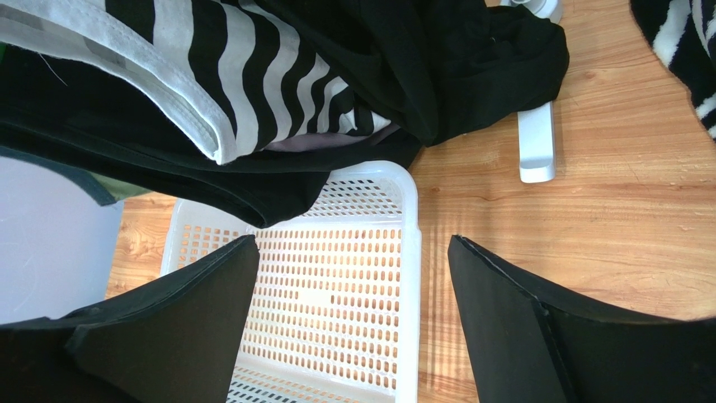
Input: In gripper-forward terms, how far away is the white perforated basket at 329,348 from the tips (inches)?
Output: 2.1
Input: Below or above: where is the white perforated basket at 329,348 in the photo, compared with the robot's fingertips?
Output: below
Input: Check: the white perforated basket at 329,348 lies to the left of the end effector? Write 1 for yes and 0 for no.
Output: 1
